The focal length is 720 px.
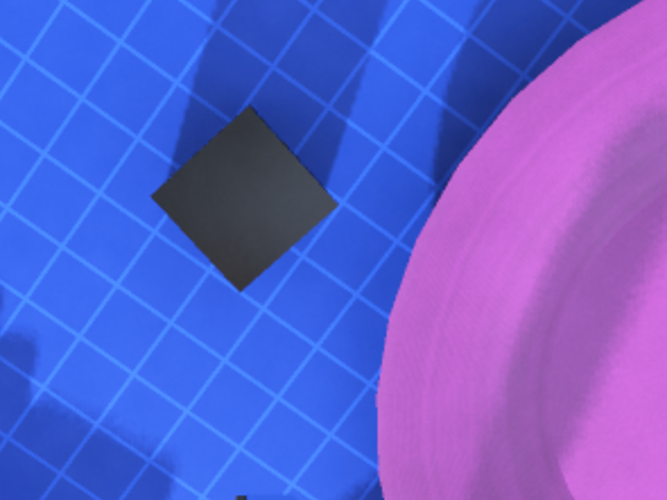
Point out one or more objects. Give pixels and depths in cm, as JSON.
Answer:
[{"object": "block", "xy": [245, 200], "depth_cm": 12.9}, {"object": "plate", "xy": [622, 324], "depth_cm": 16.4}]

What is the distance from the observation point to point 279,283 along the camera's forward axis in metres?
0.159

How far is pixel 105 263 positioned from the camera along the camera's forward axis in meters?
0.153

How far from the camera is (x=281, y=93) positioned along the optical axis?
0.492 feet

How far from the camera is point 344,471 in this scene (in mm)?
169

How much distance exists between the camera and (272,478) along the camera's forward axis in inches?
6.62

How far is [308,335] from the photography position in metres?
0.162

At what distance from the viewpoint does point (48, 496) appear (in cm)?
16.3

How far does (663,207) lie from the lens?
160mm
